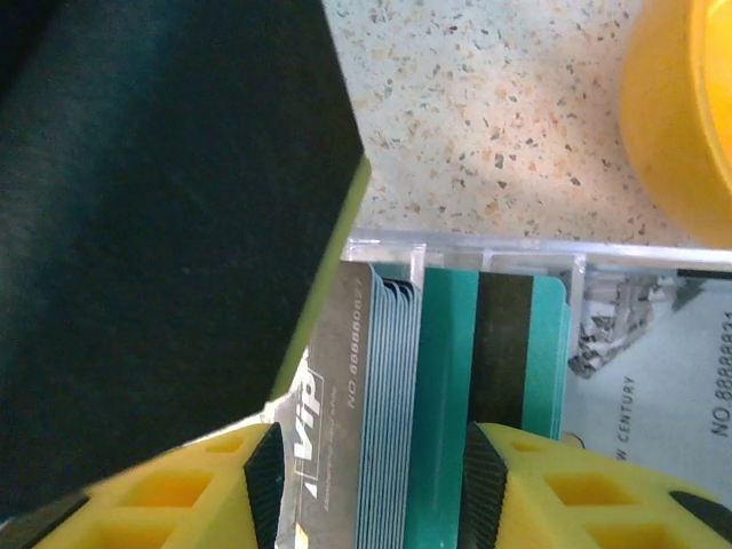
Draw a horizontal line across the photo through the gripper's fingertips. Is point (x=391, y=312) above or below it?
In the photo, point (x=391, y=312) is above the gripper's fingertips.
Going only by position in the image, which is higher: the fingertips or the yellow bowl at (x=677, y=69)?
In the image, the yellow bowl at (x=677, y=69) appears higher than the fingertips.
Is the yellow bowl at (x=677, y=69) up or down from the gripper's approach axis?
For pointing at the yellow bowl at (x=677, y=69), the required vertical shift in the gripper's frame is up.
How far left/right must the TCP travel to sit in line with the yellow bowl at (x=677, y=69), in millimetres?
With respect to the gripper tips, the lateral displacement of the yellow bowl at (x=677, y=69) is 73 mm right.
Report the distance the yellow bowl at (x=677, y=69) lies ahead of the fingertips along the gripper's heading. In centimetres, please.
Counting only the direction the gripper points, the yellow bowl at (x=677, y=69) is ahead of the jaw tips by 5.1 cm.
